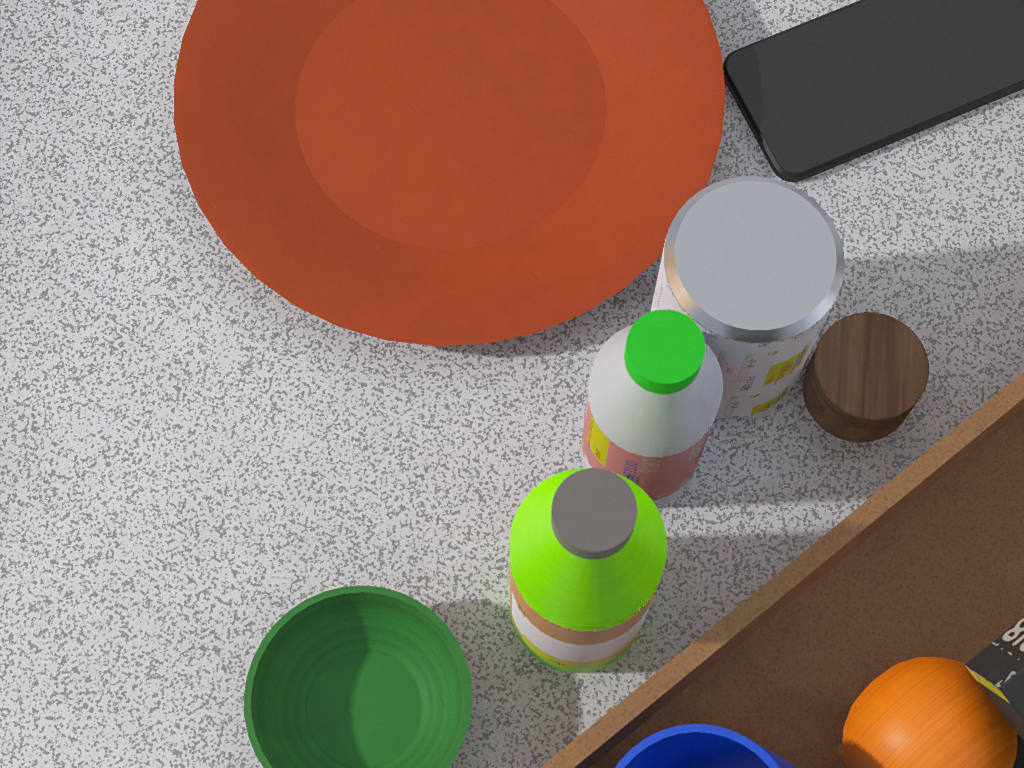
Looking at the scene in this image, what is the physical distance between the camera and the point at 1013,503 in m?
0.771

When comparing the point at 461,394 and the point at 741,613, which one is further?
the point at 461,394

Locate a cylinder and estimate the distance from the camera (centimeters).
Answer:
[865, 377], 75.5 centimeters

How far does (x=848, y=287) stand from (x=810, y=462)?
89 mm

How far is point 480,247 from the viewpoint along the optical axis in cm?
81.0

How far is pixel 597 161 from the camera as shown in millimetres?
824

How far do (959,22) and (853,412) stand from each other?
22.5 centimetres

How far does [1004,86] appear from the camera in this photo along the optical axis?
83.2cm

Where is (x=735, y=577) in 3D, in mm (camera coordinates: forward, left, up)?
(763, -100, -87)

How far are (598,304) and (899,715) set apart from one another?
0.243 meters

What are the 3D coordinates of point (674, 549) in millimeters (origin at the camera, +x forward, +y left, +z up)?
(767, -73, -75)

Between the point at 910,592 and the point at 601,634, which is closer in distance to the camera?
the point at 601,634

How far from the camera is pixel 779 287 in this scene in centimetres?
68.9

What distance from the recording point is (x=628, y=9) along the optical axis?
842mm

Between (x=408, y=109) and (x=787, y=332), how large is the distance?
247 mm

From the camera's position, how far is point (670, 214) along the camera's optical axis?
79.7cm

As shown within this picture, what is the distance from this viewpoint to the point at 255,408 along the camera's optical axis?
31.06 inches
